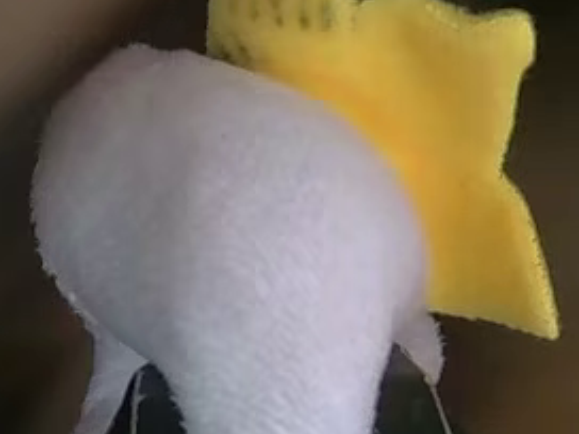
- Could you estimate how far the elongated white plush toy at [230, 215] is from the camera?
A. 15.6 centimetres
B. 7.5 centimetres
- B. 7.5 centimetres
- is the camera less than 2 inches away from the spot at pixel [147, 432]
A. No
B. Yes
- A. No
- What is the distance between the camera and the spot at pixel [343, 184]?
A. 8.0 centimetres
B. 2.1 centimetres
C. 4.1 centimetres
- A. 8.0 centimetres
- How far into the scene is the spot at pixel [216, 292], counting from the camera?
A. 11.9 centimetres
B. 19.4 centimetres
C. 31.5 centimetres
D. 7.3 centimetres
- D. 7.3 centimetres
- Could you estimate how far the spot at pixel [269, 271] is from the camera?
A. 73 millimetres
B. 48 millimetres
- A. 73 millimetres
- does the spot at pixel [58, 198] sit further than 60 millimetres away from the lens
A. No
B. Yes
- B. Yes
